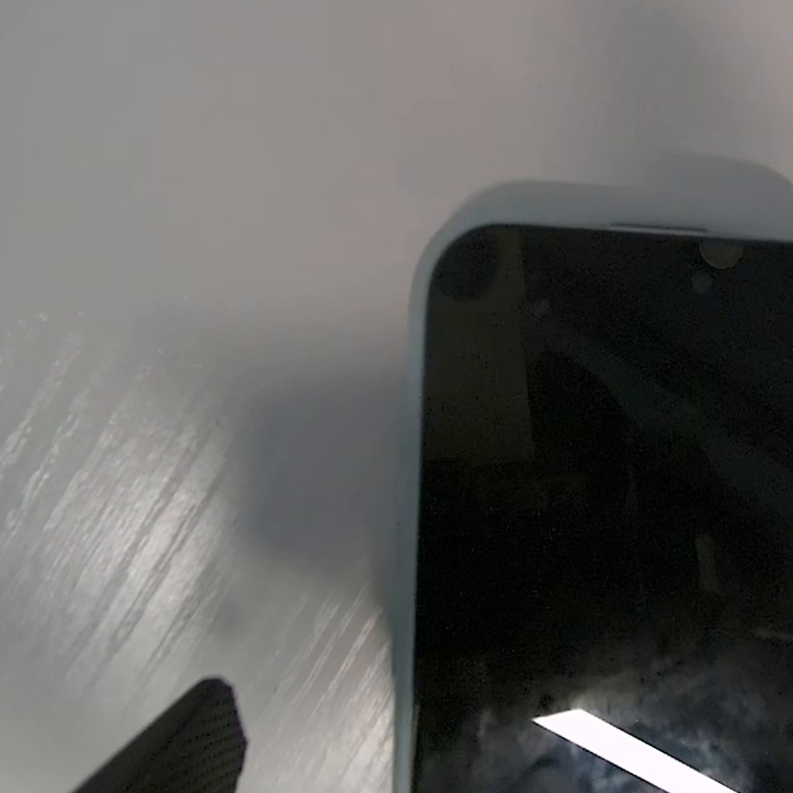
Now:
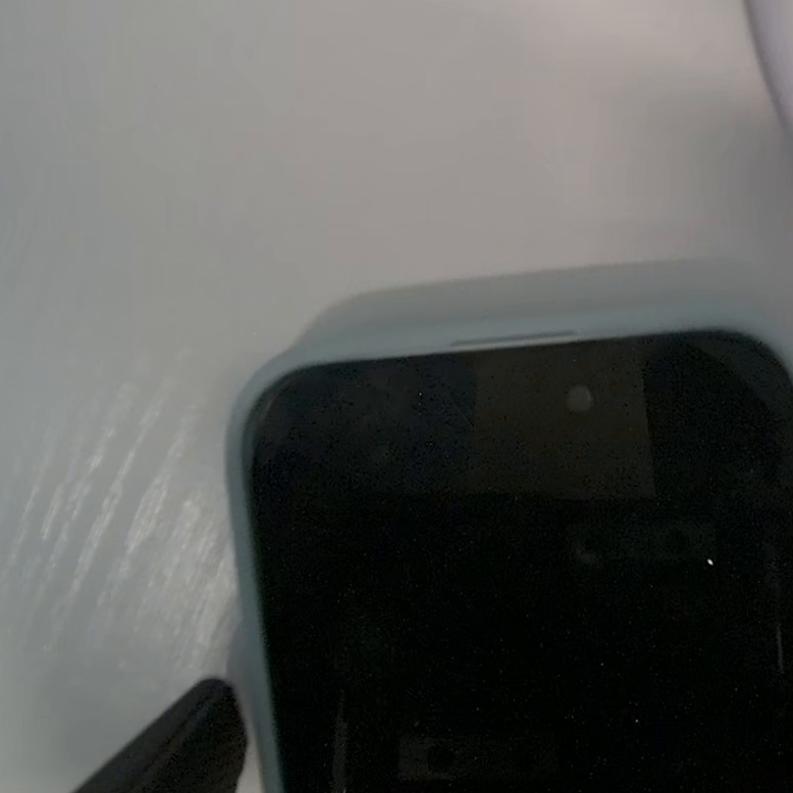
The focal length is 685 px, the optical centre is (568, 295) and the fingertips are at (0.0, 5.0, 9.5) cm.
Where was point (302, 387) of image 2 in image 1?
[486, 242]
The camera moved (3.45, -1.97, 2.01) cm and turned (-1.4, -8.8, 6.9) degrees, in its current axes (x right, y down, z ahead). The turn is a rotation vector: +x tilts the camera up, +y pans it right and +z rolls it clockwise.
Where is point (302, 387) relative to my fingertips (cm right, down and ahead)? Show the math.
In image 1: (486, 242)
Lens distortion: small
With the camera's turn undone = (486, 242) rotated by (1.4, 8.8, -6.9) degrees = (585, 229)
Shift in x = 585 - 302 = 283 px
Pixels from centre = 585 - 568 = 17 px
Depth = (focal length * move right - pixels from centre * move ahead) / shift = (685 * 3.45 - 17 * 2.01) / 283 = (2363.25 - 34.17) / 283 = 2329.08 / 283 = 8.2 cm
Right of the camera = (x - centre x) * depth / focal length = (302 - 568) * 8.2 / 685 = -3.2 cm
Down from the camera = (y - centre y) * depth / focal length = (387 - 295) * 8.2 / 685 = 1.1 cm
From the fingertips = (right, down, depth) - fingertips = (-3.2, 1.1, 8.2) - (0.0, 5.0, 9.5) = (-3.2, -3.9, -1.3) cm
Between the fingers? no
